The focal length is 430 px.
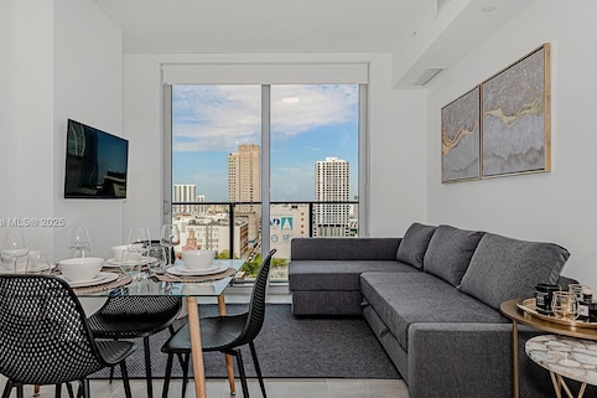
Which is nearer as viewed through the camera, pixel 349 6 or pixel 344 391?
pixel 344 391

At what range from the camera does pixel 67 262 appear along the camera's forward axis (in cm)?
188

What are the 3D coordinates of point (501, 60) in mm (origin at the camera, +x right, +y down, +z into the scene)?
(1553, -1057, 3337)

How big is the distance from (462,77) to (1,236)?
404 cm

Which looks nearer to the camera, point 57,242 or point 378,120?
point 57,242

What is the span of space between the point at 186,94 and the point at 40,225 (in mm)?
2735

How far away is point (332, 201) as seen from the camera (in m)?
5.43

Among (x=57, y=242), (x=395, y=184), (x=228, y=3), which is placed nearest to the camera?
(x=57, y=242)

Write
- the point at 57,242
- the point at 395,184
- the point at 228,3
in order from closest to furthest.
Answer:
1. the point at 57,242
2. the point at 228,3
3. the point at 395,184

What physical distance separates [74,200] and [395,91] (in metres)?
3.69

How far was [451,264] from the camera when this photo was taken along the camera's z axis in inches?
131

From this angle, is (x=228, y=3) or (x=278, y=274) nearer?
(x=228, y=3)

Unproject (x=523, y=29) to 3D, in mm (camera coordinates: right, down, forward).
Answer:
(1553, -1165, 3017)

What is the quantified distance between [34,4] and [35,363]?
2.77 metres

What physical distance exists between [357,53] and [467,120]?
1838 millimetres

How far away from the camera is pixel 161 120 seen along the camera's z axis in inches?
208

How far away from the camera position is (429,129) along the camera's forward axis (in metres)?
5.14

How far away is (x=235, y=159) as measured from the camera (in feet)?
17.7

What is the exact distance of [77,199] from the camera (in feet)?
11.6

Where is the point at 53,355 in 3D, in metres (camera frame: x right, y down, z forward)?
(-0.94, 0.60, 1.62)

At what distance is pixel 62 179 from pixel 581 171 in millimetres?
3507

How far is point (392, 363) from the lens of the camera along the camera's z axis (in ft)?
9.55

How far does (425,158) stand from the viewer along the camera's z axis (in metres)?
5.23
